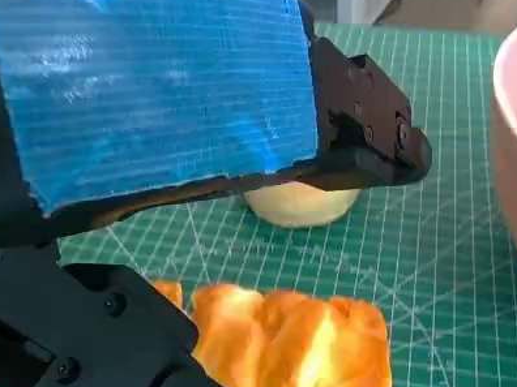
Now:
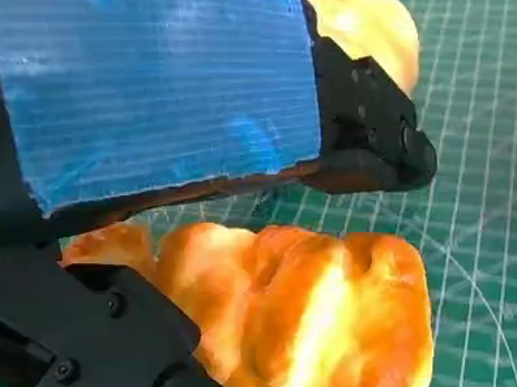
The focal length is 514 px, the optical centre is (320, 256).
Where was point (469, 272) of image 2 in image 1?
[409, 307]
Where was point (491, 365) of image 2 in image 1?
[428, 371]
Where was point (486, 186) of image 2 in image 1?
[418, 247]
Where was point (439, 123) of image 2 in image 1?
[382, 199]
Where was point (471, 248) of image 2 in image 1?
[410, 290]
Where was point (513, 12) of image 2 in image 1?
[431, 120]
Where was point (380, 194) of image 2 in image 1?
[342, 252]
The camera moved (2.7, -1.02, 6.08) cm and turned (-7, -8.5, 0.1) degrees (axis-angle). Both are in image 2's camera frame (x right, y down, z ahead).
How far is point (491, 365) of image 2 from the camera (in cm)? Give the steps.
In image 1: (428, 371)
Lens distortion: small
Corrected for the turn = (428, 371) rotated by (7, 8.5, -0.1) degrees = (508, 310)
Shift in y = 310 - 365 = -55 px
Pixels from centre = 310 - 256 = 54 px
Depth = (focal length · move down - pixels from centre · move ahead) / shift = (514 · (-1.02) - 54 · 6.08) / (-55) = (-524.28 - 328.32) / (-55) = -852.6 / (-55) = 15.5 cm
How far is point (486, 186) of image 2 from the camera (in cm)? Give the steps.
In image 1: (418, 247)
Lens distortion: small
Corrected for the turn = (418, 247) rotated by (7, 8.5, -0.1) degrees = (501, 182)
Shift in x = 501 - 486 = 15 px
Pixels from centre = 501 - 320 = 181 px
Depth = (focal length · move right - pixels from centre · move ahead) / shift = (514 · 2.7 - 181 · 6.08) / 15 = (1387.8 - 1100.48) / 15 = 287.32 / 15 = 19.2 cm
